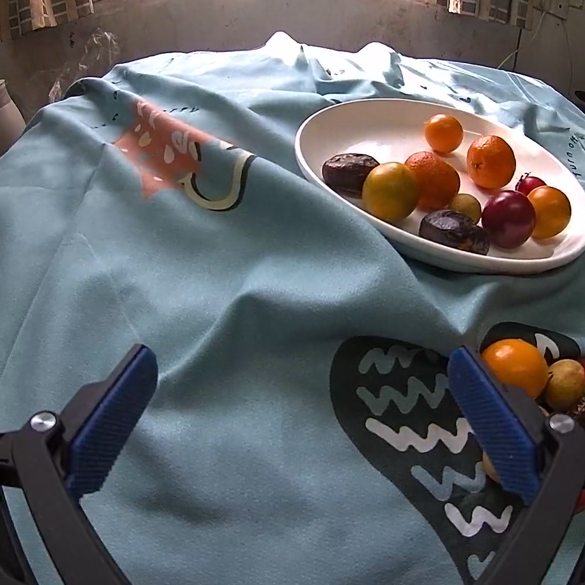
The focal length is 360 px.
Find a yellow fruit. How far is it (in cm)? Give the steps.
Pixel: (391, 187)
Edge pixels: (365, 178), (417, 204)
Size in pixels = √((417 − 365)² + (204 − 178)²) = 58 px
Real size ≈ 3.7 cm
Depth = focal length × real size ÷ size in pixels = 360 × 3.7 ÷ 58 = 23.0 cm
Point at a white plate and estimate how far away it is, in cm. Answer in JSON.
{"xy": [384, 128], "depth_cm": 34.4}
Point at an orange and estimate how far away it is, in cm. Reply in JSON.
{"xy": [489, 163], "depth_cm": 25.9}
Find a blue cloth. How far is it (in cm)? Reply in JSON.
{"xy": [299, 479], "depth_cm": 12.6}
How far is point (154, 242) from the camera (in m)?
0.216
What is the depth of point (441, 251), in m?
0.179
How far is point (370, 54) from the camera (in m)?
0.560
